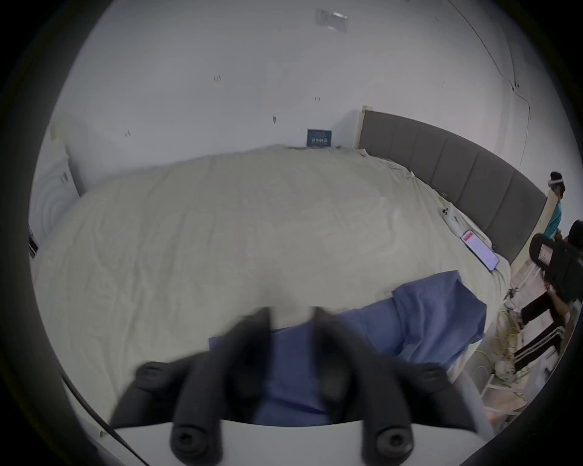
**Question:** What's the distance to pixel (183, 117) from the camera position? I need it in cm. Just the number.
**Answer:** 72.8

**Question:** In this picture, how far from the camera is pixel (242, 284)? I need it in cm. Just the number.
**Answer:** 26.7

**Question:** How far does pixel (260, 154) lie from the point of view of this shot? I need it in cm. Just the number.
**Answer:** 80.1

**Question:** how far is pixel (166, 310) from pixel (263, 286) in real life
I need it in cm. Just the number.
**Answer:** 16.9

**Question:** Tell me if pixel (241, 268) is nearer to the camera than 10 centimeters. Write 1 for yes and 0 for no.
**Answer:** 0

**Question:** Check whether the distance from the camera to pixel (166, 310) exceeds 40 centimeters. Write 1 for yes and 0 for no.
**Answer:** 0

